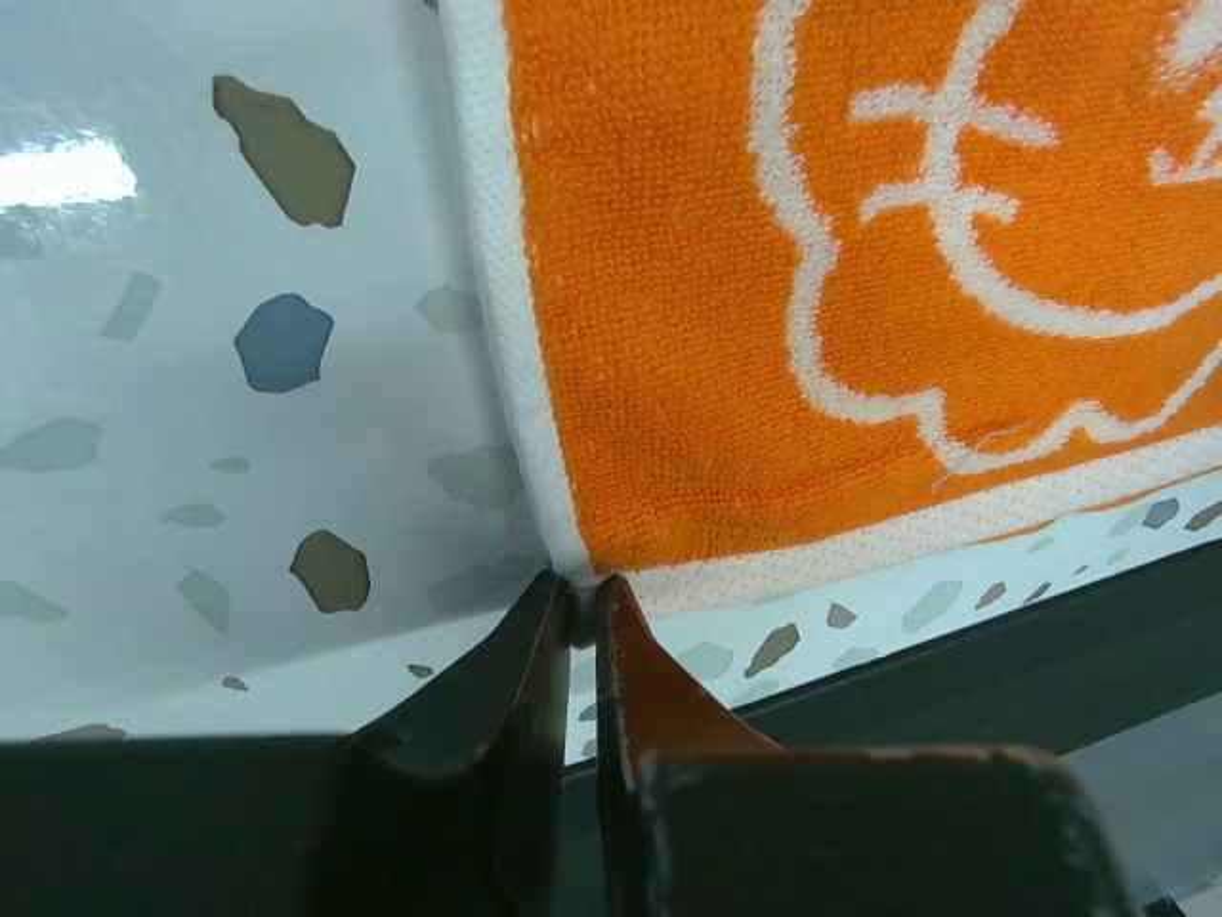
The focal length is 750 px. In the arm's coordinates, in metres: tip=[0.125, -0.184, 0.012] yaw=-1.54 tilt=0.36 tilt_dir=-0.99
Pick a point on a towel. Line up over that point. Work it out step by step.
Towel: pixel (850, 277)
Spot straight below the gripper: (582, 587)
Error right in the picture ≈ 0.047 m
Error up in the picture ≈ 0.061 m
Picture right, in the arm's axes = (cos(yaw), sin(yaw)) = (cos(-1.54), sin(-1.54)) = (0.031, -1.000)
Picture up, in the arm's axes = (-sin(yaw), cos(yaw)) = (1.000, 0.031)
Move = error right × picture right + error up × picture up = 0.047 × (0.031, -1.000) + 0.061 × (1.000, 0.031) = (0.062, -0.045) m
Goal = tip + move = (0.125, -0.184) + (0.062, -0.045) = (0.187, -0.229) m
Length of the move = √(0.062² + (-0.045)²) = 0.077 m
Already lined up (within 0.02 m)? 0.077 ≥ 0.02, so no
